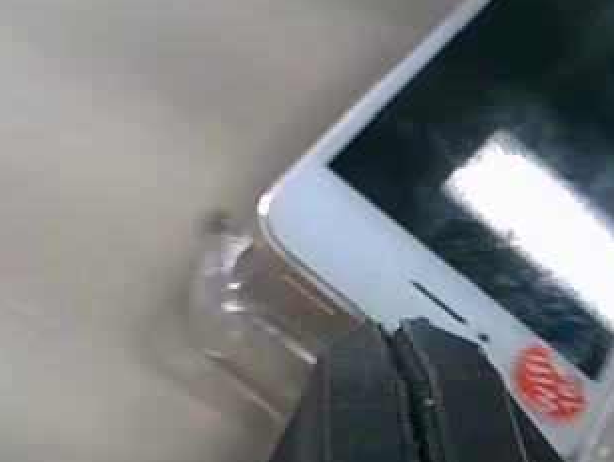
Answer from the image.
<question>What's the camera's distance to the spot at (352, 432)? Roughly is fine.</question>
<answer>68 millimeters</answer>
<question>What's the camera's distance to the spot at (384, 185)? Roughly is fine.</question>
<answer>119 millimeters</answer>
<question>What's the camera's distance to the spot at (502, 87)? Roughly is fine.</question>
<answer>142 millimeters</answer>
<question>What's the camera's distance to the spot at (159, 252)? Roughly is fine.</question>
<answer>112 millimeters</answer>
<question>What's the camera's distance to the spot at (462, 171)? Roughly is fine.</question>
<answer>126 millimeters</answer>
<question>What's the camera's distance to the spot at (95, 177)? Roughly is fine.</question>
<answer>117 millimeters</answer>
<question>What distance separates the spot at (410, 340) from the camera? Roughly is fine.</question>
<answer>83 millimeters</answer>
